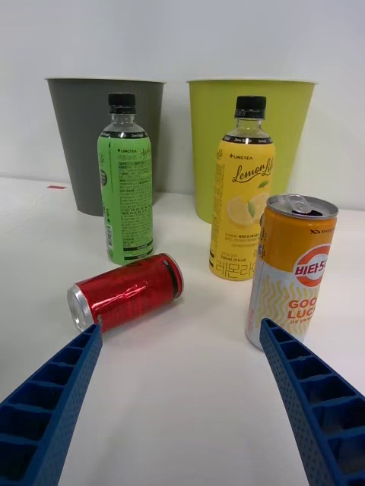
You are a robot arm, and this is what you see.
From this photo, how wide is the red can at (115,298)?
1: 4.1 inches 2: 2.0 inches
Answer:
2
Tell me the width of the yellow bottle in the real world.
1: 0.5 inches 2: 1.1 inches 3: 4.9 inches 4: 2.3 inches
Answer:
4
Which of the orange-gold can at (294,244) and the light green bin is the camera farther from?
1: the light green bin 2: the orange-gold can
Answer:
1
